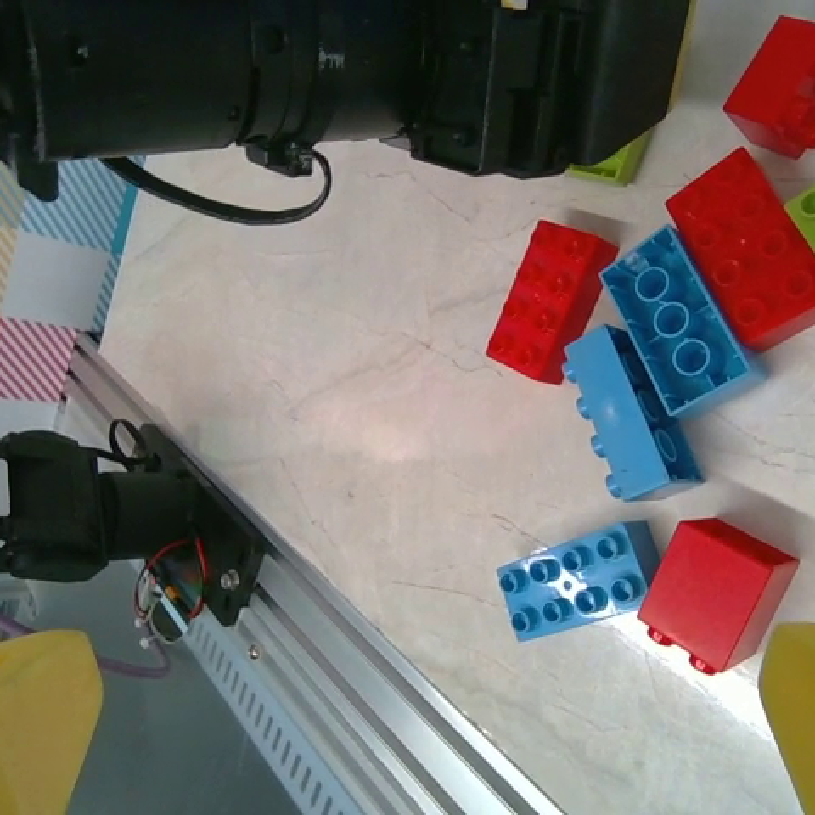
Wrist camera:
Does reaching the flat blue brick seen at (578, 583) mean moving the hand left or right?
right

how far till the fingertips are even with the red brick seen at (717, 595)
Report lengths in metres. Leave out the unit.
0.096

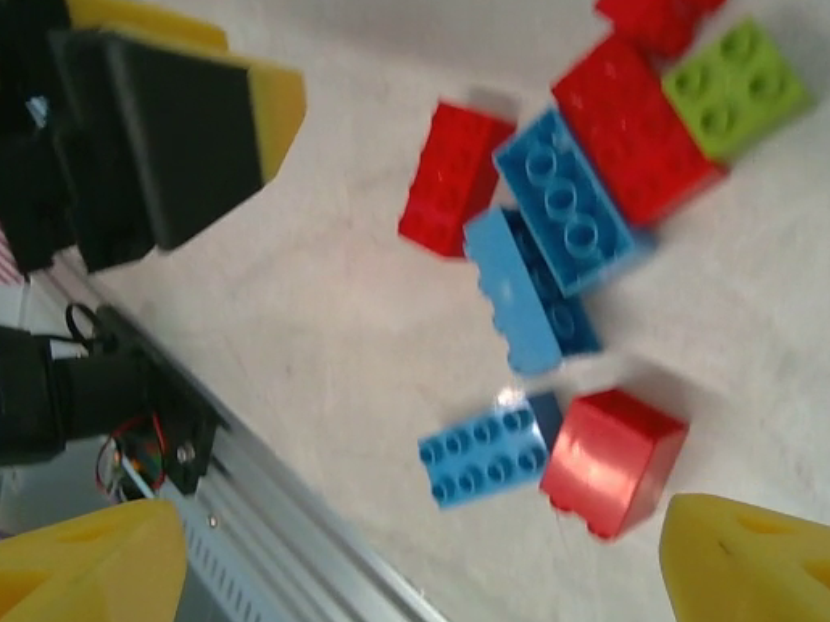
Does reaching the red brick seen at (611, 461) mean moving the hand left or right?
right

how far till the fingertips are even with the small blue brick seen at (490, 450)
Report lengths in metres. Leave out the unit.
0.134

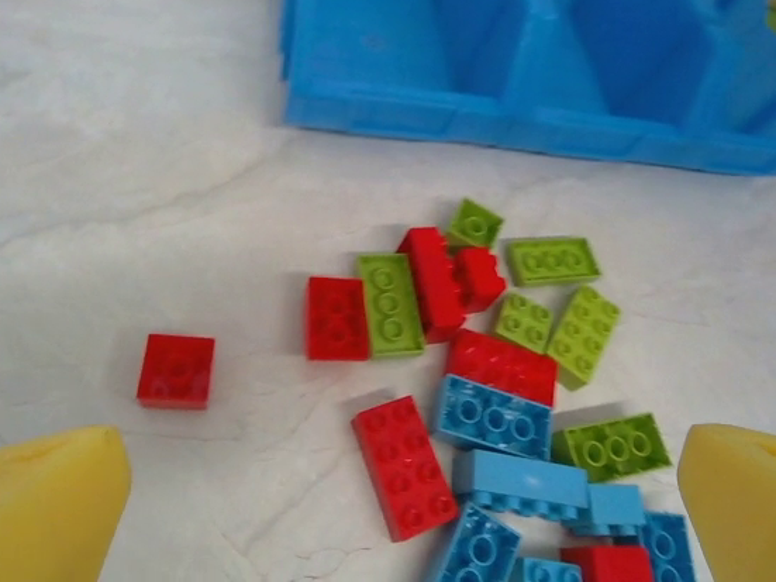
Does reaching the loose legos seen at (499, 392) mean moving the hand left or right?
right

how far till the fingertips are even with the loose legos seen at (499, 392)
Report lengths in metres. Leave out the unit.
0.170

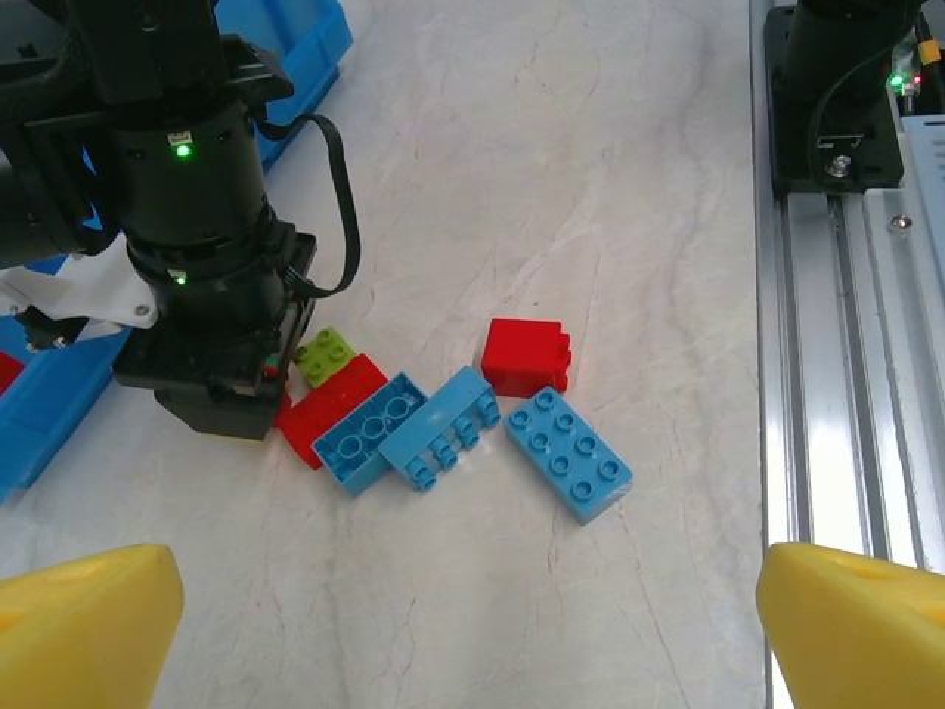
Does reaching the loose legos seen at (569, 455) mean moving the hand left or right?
right

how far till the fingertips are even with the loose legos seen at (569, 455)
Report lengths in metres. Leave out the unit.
0.162

